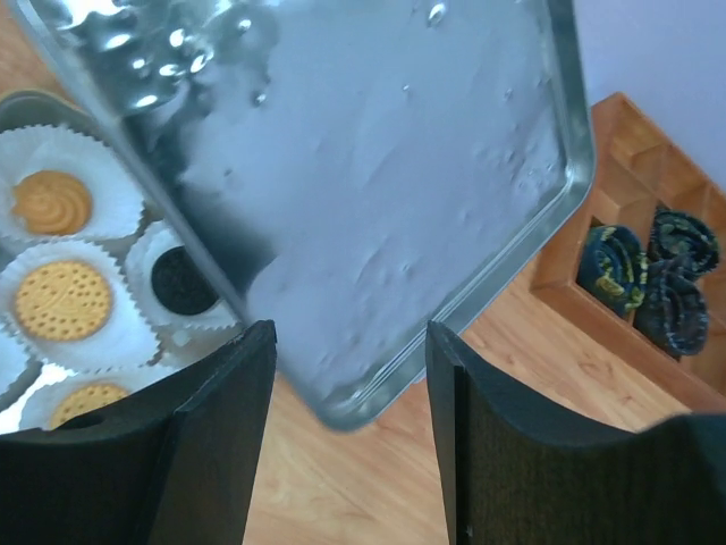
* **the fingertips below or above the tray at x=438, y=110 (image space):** below
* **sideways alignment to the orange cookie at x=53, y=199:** left 7.3 inches
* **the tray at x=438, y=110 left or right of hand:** right
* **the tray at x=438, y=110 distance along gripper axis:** 3.3 inches
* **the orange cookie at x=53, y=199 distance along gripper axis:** 5.5 inches
